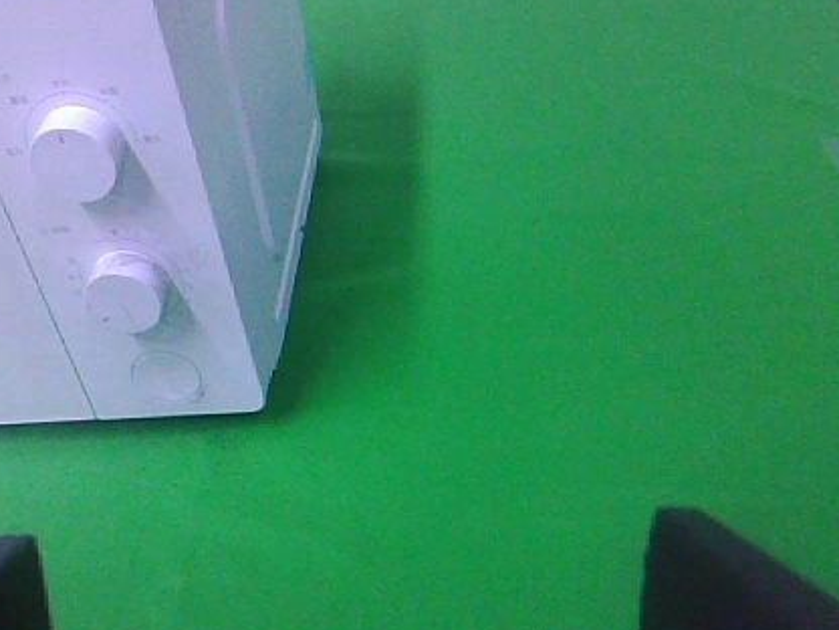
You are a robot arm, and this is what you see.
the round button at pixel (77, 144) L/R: Left
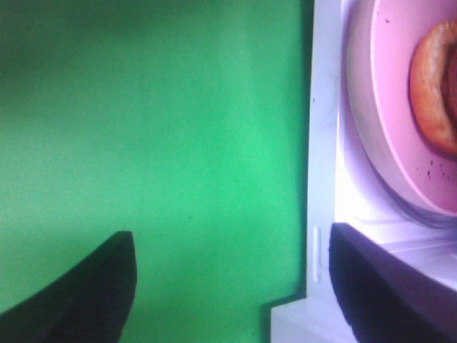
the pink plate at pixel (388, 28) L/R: Right
